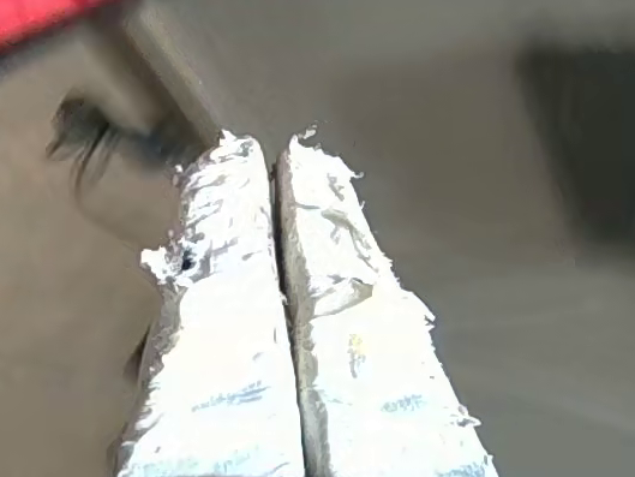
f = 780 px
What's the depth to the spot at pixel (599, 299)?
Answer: 24.2in.
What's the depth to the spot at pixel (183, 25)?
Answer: 21.2in.
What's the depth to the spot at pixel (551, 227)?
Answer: 22.1in.
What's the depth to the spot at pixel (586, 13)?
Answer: 15.5in.
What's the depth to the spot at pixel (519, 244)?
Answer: 23.5in.
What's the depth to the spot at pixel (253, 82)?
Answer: 22.1in.
